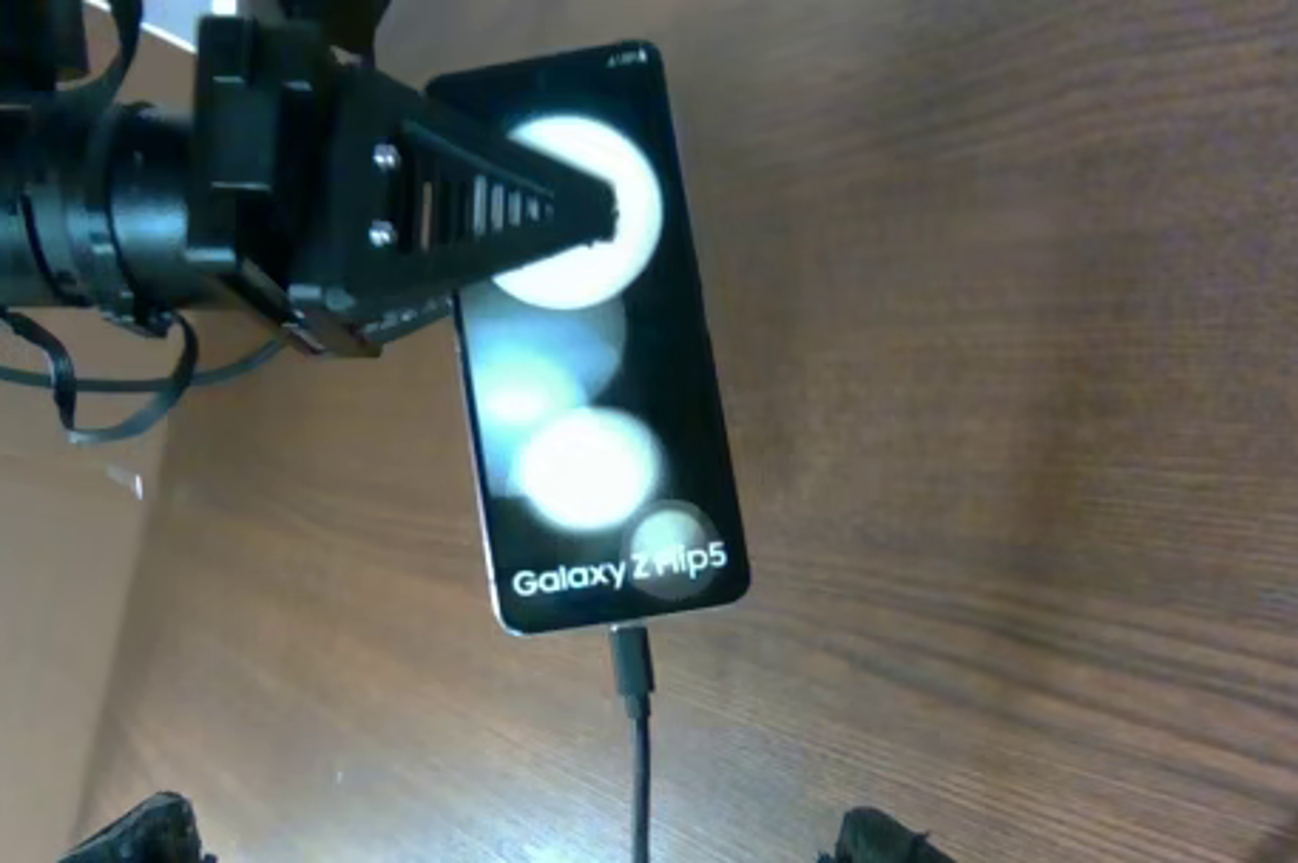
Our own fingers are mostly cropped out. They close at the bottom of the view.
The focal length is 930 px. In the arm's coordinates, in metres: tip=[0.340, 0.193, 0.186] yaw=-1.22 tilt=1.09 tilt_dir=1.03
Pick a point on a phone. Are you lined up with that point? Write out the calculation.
Phone: at (603, 458)
Going straight down, the gripper lands at: (1167, 838)
Offset right in the picture: about -0.094 m
Offset up in the picture: about 0.100 m
Picture right, in the arm's axes = (cos(yaw), sin(yaw)) = (cos(-1.22), sin(-1.22)) = (0.344, -0.939)
Picture up, in the arm's axes = (-sin(yaw), cos(yaw)) = (0.939, 0.344)
Move = offset right * picture right + offset up * picture up = -0.094 * (0.344, -0.939) + 0.100 * (0.939, 0.344) = (0.062, 0.123) m
Target = tip + move = (0.340, 0.193) + (0.062, 0.123) = (0.402, 0.316) m
Distance to move = sqrt(0.062^2 + 0.123^2) = 0.138 m
Lined up (within 0.02 m)? 0.138 >= 0.02, so no
